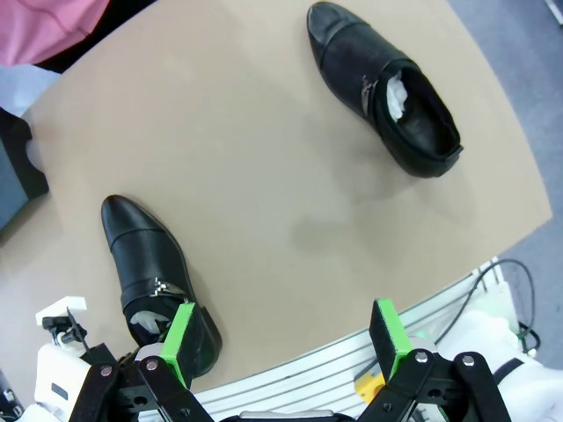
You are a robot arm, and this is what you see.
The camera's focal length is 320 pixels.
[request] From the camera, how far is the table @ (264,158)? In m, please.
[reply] 0.410
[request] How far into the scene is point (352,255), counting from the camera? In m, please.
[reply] 0.404
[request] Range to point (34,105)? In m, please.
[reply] 0.453
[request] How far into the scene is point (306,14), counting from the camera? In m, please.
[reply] 0.391
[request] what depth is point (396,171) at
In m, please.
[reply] 0.391
